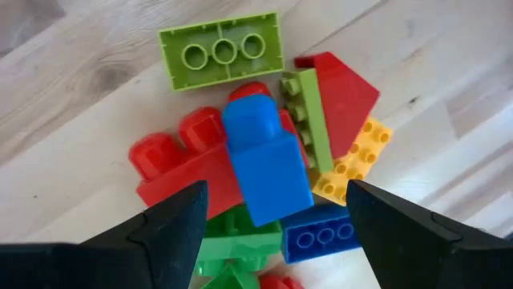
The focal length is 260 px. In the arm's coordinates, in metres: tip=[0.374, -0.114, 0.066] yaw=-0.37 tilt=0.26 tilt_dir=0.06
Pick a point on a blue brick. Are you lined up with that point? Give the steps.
Blue brick: at (264, 160)
Going straight down, the gripper lands at: (272, 179)
Error right in the image: about -0.004 m
Error up in the image: about 0.009 m
Image right, in the arm's axes = (cos(yaw), sin(yaw)) = (cos(-0.37), sin(-0.37)) = (0.932, -0.362)
Image up, in the arm's axes = (-sin(yaw), cos(yaw)) = (0.362, 0.932)
Move = error right * image right + error up * image up = -0.004 * (0.932, -0.362) + 0.009 * (0.362, 0.932) = (0.000, 0.010) m
Target = tip + move = (0.374, -0.114) + (0.000, 0.010) = (0.374, -0.104) m
Length of the move = sqrt(0.000^2 + 0.010^2) = 0.010 m
Lined up (within 0.02 m)? 0.010 < 0.02, so yes
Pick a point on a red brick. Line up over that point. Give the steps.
Red brick: at (180, 164)
Going straight down, the gripper lands at: (272, 179)
Error right in the image: about -0.043 m
Error up in the image: about 0.000 m
Image right, in the arm's axes = (cos(yaw), sin(yaw)) = (cos(-0.37), sin(-0.37)) = (0.932, -0.362)
Image up, in the arm's axes = (-sin(yaw), cos(yaw)) = (0.362, 0.932)
Move = error right * image right + error up * image up = -0.043 * (0.932, -0.362) + 0.000 * (0.362, 0.932) = (-0.040, 0.016) m
Target = tip + move = (0.374, -0.114) + (-0.040, 0.016) = (0.334, -0.098) m
Length of the move = sqrt((-0.040)^2 + 0.016^2) = 0.043 m
Lined up already (within 0.02 m)? 0.043 >= 0.02, so no
